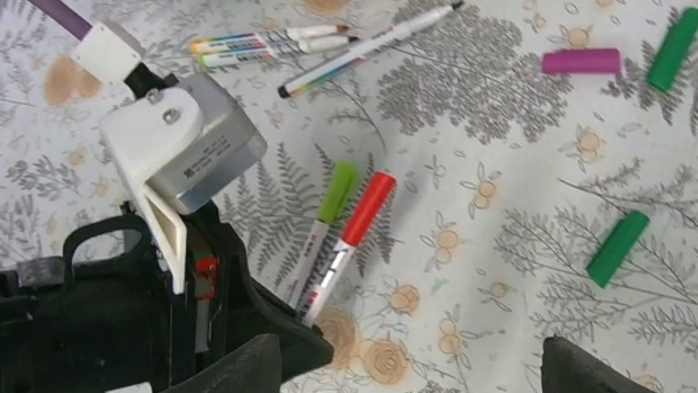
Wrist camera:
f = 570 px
Question: If I drag the green cap at (668,59) straight toward the red cap at (379,186), which way does it move in the image, left or right?
A. right
B. left
Answer: B.

Question: From the camera's view, which side of the red cap at (379,186) should I push, right or left, to slide it toward the magenta cap at (595,59)?
A. right
B. left
Answer: B.

